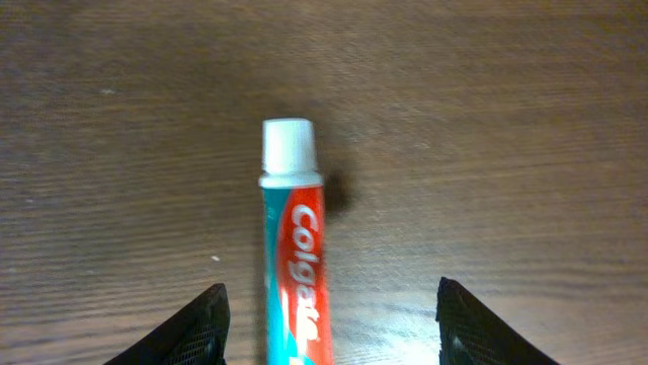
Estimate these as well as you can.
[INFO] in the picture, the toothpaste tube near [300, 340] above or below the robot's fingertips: Below.
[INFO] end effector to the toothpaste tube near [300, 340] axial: 0.8 cm.
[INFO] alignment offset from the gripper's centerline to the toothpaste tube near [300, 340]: Left 0.7 cm, down 2.6 cm.
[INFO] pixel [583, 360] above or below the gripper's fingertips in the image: Below.
